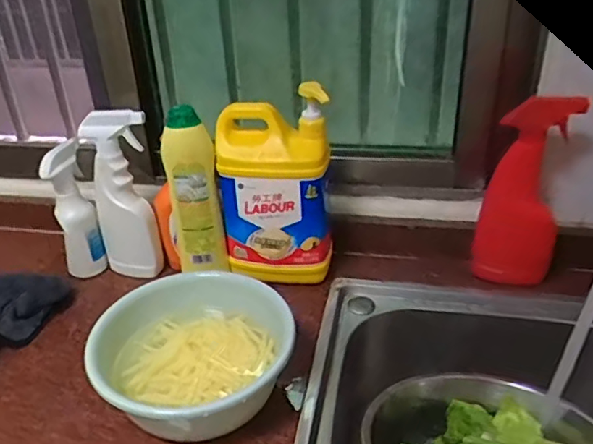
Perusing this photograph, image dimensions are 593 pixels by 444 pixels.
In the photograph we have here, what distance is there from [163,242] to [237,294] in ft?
0.703

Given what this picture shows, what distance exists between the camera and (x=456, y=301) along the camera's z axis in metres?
0.781

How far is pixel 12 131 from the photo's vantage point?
3.717 ft

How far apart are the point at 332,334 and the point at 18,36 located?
0.866 meters

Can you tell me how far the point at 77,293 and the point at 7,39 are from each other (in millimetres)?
631

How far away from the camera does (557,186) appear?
738 mm

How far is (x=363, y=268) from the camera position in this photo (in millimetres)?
840

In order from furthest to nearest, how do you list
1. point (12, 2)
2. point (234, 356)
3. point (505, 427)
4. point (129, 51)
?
point (12, 2) → point (129, 51) → point (234, 356) → point (505, 427)

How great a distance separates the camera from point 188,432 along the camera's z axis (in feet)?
1.866

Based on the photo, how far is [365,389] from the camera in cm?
82.9

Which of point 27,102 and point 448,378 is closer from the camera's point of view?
point 448,378

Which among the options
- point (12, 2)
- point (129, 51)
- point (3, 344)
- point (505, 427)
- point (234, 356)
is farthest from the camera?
point (12, 2)

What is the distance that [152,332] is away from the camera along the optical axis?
0.668 meters

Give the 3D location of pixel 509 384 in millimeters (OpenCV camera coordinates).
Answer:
(225, 172, 598)

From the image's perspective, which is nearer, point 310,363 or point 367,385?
point 310,363

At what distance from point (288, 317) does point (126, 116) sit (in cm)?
35.4

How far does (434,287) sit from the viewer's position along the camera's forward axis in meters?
0.797

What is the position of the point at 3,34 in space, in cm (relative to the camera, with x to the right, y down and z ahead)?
(-59.4, -38.1, 110.3)

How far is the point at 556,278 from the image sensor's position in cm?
79.0

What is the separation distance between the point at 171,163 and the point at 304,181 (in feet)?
0.570

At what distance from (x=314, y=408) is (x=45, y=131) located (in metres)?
0.822

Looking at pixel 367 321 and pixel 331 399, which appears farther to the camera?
pixel 367 321

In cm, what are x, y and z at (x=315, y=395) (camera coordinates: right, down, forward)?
(2.1, 20.2, 64.4)
